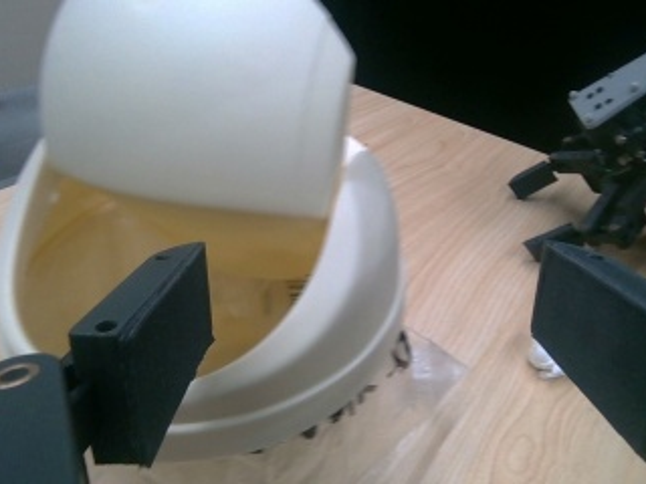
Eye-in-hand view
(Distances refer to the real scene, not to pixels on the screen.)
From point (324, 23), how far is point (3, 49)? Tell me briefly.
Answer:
Approximately 150.5 centimeters.
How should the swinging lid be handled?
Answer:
Push or tilt it gently while keeping the container steady so it doesn't tip over.
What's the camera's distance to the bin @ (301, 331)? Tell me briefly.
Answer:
Maybe 10.8 centimeters.
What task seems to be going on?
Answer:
It looks like the robot may be tidying up by putting the small crumpled white item into the white container.
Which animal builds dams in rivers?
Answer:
Beavers build dams in rivers and streams.
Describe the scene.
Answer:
A white plastic container with a tilted, swinging-style lid stands on a light wood-grain surface, with clear plastic beneath it. Dark gripper fingers frame the view, and another dark robotic gripper is visible on the right. A small crumpled white item also lies on the surface.
